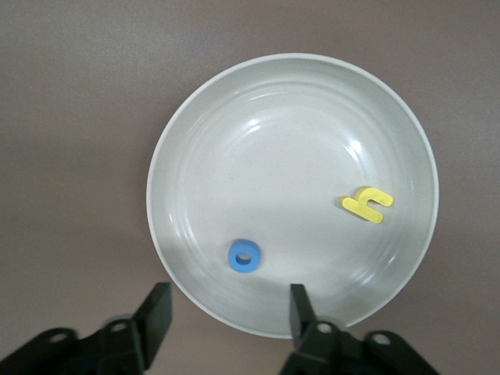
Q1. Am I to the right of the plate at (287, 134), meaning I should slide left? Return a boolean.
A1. False

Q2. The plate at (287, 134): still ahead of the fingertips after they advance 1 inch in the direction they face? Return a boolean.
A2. True

